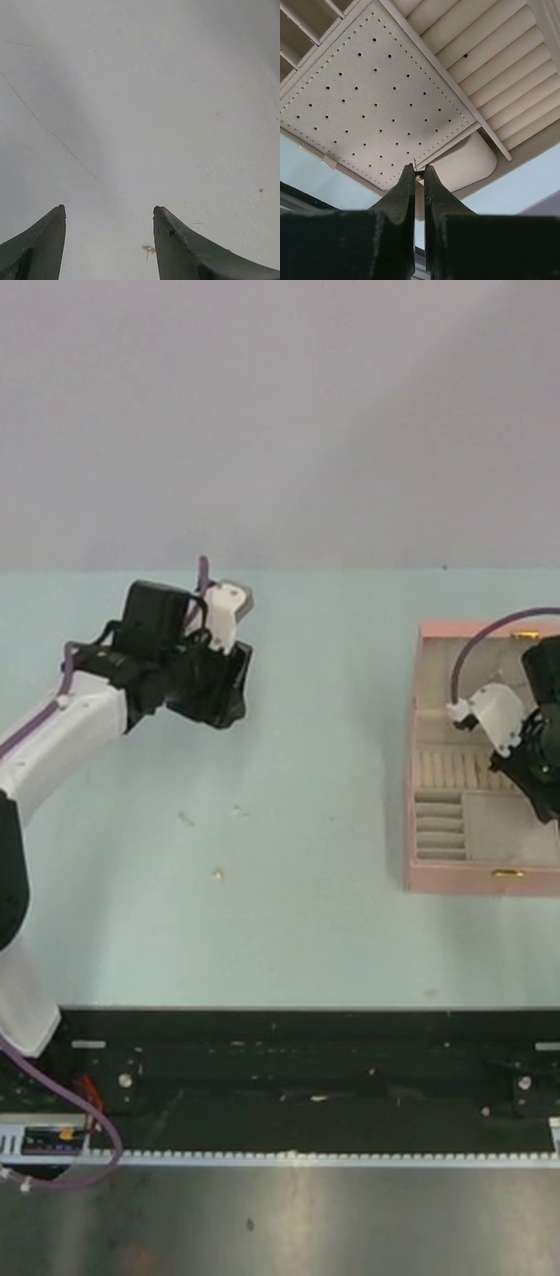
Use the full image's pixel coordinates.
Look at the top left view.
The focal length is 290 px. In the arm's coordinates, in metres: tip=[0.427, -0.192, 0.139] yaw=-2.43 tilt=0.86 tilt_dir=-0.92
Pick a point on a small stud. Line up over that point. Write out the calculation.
Small stud: pixel (148, 250)
Where the gripper would land: (101, 193)
Gap right in the image ≈ 0.045 m
Gap up in the image ≈ -0.056 m
Image right, in the arm's axes = (cos(yaw), sin(yaw)) = (cos(-2.43), sin(-2.43)) = (-0.757, -0.653)
Image up, in the arm's axes = (-sin(yaw), cos(yaw)) = (0.653, -0.757)
Move = gap right * image right + gap up * image up = 0.045 * (-0.757, -0.653) + (-0.056) * (0.653, -0.757) = (-0.071, 0.013) m
Target = tip + move = (0.427, -0.192) + (-0.071, 0.013) = (0.356, -0.179) m
Distance to move = sqrt((-0.071)^2 + 0.013^2) = 0.072 m
Lined up already (within 0.02 m)? 0.072 >= 0.02, so no
